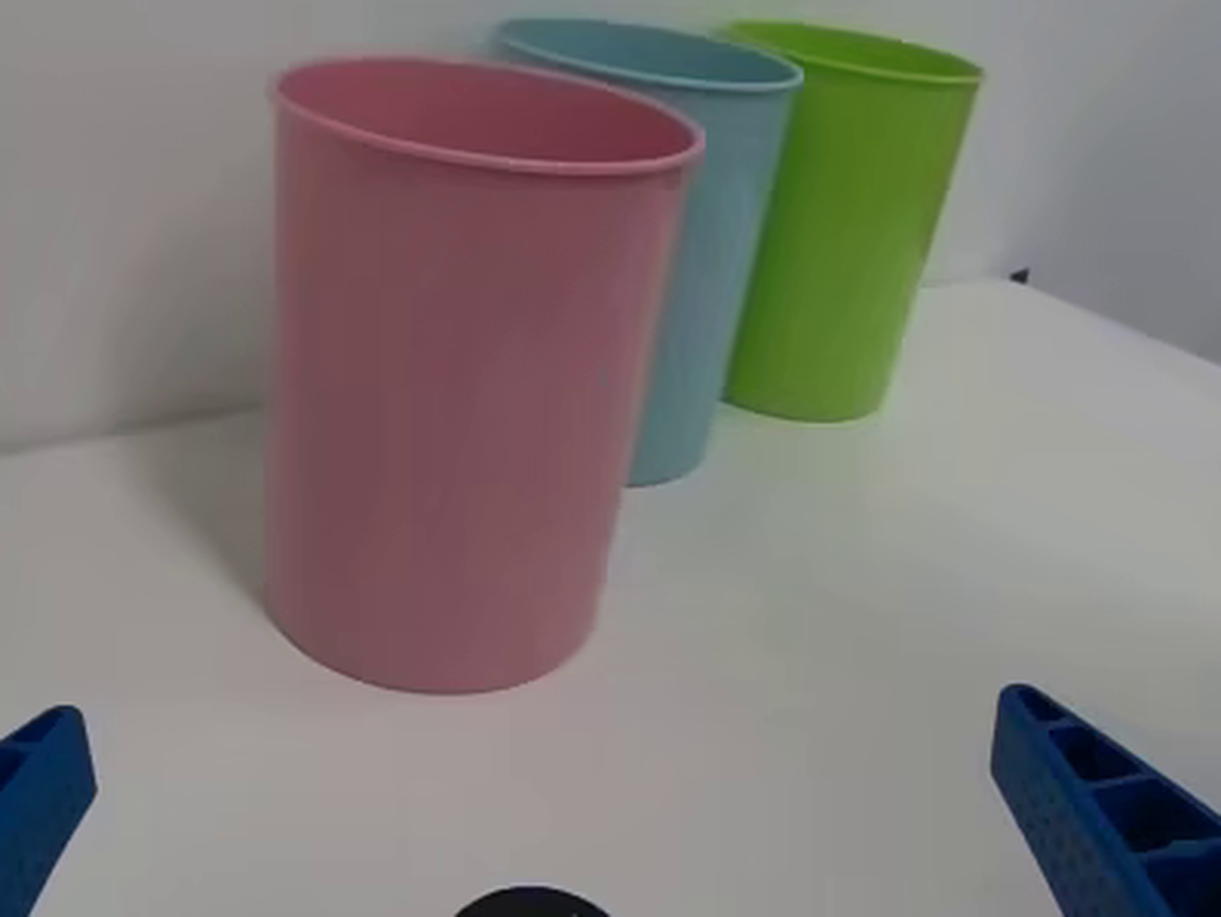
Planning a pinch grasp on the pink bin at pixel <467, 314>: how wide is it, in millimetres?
141 millimetres
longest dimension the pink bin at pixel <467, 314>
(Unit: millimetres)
266 millimetres
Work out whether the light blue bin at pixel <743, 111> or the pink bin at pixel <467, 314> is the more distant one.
the light blue bin
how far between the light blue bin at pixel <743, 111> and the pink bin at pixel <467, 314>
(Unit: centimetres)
23.3 centimetres
